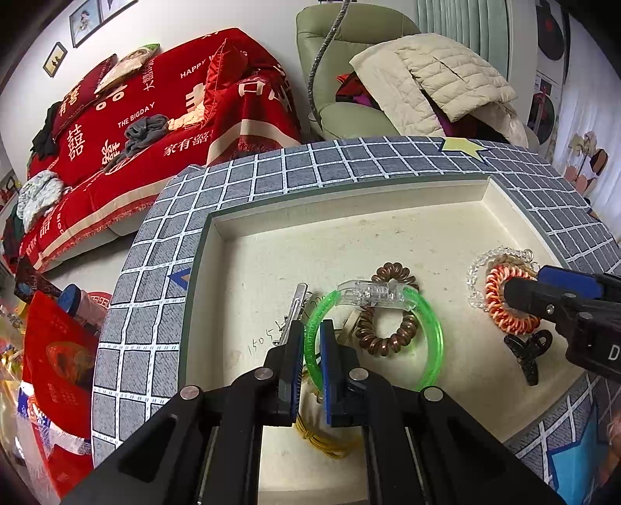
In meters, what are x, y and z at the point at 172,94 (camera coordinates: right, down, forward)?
(-0.803, -0.978, 0.932)

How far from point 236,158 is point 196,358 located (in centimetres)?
75.8

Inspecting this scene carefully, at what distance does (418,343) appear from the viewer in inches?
5.29

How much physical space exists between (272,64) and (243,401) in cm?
153.3

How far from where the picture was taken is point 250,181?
281mm

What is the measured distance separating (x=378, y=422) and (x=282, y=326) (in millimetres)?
106

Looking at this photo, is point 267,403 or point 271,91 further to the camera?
point 271,91

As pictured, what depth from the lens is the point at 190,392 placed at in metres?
0.065

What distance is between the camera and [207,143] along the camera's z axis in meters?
0.734

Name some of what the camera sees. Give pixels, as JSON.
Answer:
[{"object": "green bangle", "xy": [429, 330]}, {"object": "brown coil tie", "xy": [390, 330]}]

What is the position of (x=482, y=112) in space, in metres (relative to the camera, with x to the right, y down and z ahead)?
(0.486, -0.439, 0.451)

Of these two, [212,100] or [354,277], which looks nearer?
[354,277]

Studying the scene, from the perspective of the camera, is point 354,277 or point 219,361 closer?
point 219,361

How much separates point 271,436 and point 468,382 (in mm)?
122

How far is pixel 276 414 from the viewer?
6.5cm

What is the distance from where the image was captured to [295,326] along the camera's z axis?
0.115 meters

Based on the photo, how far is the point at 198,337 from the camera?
13.5 centimetres

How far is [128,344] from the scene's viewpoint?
0.153m
